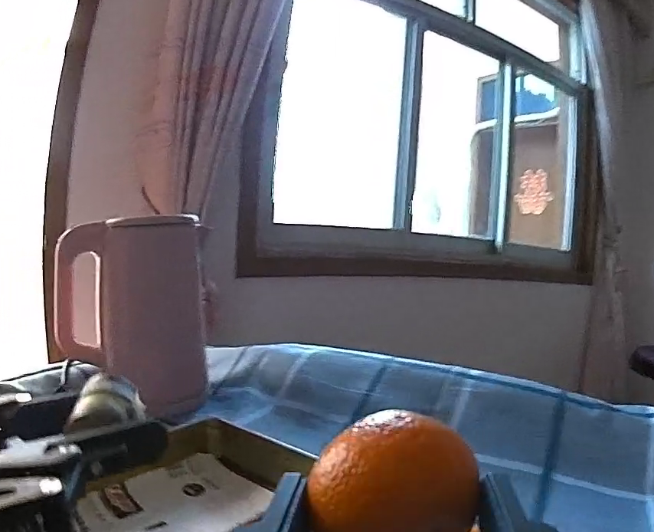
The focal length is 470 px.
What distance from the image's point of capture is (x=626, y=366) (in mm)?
2116

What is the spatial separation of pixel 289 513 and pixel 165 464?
31.6 centimetres

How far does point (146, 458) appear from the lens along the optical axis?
16.6cm

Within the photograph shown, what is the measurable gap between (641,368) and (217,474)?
6.631 ft

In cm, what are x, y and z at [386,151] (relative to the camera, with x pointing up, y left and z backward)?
(42.3, -20.5, -167.7)

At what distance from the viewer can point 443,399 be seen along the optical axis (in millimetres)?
471

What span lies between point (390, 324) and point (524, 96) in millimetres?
1343

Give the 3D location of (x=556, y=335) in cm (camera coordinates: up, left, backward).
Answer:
(-31.3, -113.1, -210.8)

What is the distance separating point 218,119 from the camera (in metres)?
1.15

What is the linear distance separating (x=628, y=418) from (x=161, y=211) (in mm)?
1098

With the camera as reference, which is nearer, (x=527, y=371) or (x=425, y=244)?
(x=425, y=244)

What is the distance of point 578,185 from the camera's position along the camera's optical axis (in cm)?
219.2

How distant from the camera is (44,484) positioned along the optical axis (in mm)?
112

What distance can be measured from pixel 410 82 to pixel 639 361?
154.3 centimetres

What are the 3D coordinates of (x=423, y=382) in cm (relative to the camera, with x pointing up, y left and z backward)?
(-12.7, -10.6, -49.8)

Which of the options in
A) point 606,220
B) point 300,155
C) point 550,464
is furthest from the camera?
point 606,220

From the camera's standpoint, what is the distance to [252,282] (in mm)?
1352

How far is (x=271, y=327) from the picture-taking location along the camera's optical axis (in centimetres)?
139.0

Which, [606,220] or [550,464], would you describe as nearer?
[550,464]

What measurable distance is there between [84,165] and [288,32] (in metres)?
0.72

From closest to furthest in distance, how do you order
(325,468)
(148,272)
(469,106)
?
(325,468), (148,272), (469,106)

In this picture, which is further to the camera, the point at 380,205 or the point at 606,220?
the point at 606,220

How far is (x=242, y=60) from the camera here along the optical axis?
1159 mm
